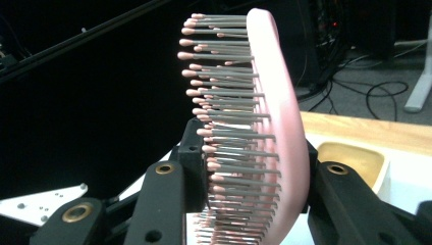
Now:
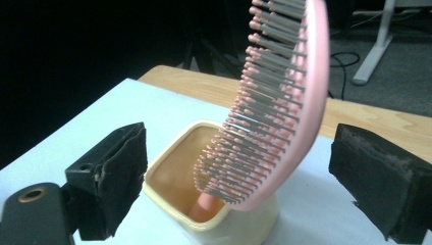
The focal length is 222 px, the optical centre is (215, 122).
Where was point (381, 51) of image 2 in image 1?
[430, 78]
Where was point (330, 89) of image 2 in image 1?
[381, 118]
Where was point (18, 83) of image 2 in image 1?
[107, 122]
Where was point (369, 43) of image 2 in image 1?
[416, 71]
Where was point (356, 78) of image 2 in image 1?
[408, 106]
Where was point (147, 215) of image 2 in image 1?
hidden
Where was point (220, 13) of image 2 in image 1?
hidden
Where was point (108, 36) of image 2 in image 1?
[172, 80]
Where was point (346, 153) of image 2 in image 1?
on the gripper
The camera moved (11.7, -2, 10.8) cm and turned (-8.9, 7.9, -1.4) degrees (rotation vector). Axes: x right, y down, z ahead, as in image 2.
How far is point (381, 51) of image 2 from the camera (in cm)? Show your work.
In image 1: (430, 78)
Lens distortion: small
With the camera's turn undone = (430, 78) rotated by (8.9, -7.9, 1.4) degrees = (385, 53)
Disparity in x = 385 - 381 = 4 px, too small to triangulate
Depth by eye: about 127.8 cm
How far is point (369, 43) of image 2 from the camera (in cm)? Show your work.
In image 1: (416, 71)
Lens distortion: small
With the camera's turn undone = (416, 71) rotated by (8.9, -7.9, 1.4) degrees = (375, 45)
Disparity in x = 375 - 369 = 6 px, too small to triangulate
Depth by eye: about 141.1 cm
